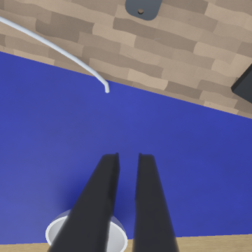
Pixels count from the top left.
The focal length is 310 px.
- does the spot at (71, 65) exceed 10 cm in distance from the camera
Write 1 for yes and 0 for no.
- 1
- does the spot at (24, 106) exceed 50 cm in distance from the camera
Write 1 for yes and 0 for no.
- 0
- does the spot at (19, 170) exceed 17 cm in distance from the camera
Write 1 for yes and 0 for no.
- 1
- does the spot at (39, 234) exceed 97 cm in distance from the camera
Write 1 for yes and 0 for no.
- 0
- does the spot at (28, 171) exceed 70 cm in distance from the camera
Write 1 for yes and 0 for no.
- 0
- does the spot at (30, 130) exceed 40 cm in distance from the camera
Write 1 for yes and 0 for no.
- 0
